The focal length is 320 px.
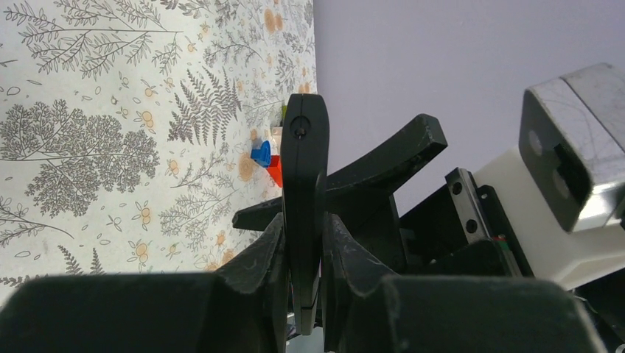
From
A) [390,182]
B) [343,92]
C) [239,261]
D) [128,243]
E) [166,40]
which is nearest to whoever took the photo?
[239,261]

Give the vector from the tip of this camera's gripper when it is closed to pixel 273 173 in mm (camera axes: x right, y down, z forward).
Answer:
(-69, -31, 414)

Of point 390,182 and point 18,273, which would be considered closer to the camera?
point 390,182

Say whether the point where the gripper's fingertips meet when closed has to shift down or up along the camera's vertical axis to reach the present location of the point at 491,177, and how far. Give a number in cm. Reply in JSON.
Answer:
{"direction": "up", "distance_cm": 2.0}

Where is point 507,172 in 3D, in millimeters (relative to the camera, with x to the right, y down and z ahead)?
(88, -3, 143)

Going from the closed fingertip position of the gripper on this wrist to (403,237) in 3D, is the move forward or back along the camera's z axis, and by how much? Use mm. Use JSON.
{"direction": "forward", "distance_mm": 26}

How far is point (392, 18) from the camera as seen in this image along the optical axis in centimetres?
73.0

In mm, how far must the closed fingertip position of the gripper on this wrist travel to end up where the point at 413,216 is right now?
68

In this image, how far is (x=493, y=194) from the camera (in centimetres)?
14.5

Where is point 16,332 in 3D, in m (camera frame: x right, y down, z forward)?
(-0.028, 0.014, 0.030)

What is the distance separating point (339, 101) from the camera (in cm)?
81.7

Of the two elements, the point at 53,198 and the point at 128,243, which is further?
the point at 128,243

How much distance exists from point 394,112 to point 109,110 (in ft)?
2.104

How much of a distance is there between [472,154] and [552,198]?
692mm

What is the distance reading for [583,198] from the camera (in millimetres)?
99

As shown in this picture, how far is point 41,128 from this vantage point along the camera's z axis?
0.740 ft

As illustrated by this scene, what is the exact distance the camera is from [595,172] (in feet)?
0.296

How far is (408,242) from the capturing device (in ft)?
0.580

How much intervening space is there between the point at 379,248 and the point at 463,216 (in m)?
0.052

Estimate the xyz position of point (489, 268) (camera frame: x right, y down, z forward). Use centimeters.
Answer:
(7.1, 3.5, 12.6)

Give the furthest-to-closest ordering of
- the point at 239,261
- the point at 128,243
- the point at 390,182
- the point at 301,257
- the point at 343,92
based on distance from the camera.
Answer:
1. the point at 343,92
2. the point at 128,243
3. the point at 390,182
4. the point at 301,257
5. the point at 239,261

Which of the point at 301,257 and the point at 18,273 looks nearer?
the point at 301,257

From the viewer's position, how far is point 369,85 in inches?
30.86

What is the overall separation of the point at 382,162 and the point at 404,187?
0.685 m

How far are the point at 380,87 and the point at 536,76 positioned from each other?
12.95 inches

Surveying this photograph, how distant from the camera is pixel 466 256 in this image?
134 millimetres

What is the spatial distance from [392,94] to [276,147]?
0.352 m
